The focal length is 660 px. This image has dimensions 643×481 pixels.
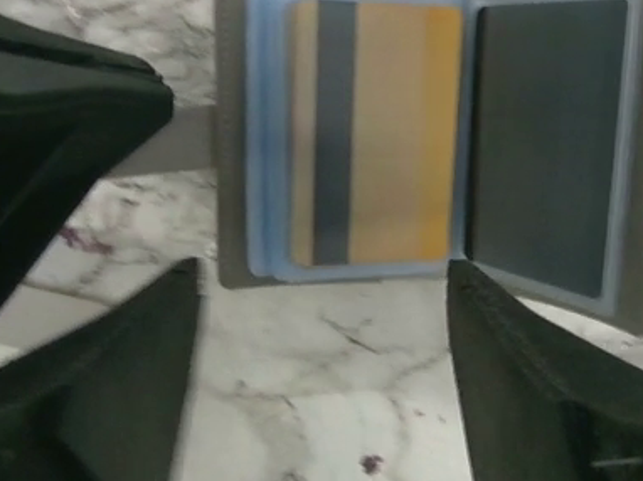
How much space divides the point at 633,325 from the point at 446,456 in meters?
0.107

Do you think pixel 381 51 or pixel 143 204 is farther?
pixel 143 204

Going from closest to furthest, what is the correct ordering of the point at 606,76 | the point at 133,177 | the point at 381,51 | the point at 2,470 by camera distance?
the point at 2,470 < the point at 606,76 < the point at 381,51 < the point at 133,177

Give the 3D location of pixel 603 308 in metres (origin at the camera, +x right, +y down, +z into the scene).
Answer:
(0.080, 0.019, 0.185)

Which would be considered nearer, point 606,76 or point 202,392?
point 606,76

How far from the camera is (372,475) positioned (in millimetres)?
271

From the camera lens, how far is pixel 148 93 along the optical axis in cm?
16.2

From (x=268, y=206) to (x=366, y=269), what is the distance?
0.039 meters

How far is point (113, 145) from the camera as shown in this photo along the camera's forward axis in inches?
6.53

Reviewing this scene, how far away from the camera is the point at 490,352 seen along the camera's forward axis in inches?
3.95

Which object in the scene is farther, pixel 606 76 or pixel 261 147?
pixel 261 147

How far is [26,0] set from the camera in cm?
25.0

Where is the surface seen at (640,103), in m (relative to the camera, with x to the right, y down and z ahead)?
(0.083, -0.036, 0.165)

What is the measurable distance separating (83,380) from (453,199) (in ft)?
0.490

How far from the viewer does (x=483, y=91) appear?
202mm

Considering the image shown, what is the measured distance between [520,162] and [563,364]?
118mm

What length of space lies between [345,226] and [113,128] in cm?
7.9

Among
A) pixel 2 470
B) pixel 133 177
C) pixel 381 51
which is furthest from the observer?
pixel 133 177

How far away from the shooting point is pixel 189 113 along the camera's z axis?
0.810ft

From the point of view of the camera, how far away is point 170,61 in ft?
0.800

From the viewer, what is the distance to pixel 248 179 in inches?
8.04

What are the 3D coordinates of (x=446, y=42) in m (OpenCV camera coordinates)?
(0.038, -0.060, 0.194)

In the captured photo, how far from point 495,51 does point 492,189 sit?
0.043 metres
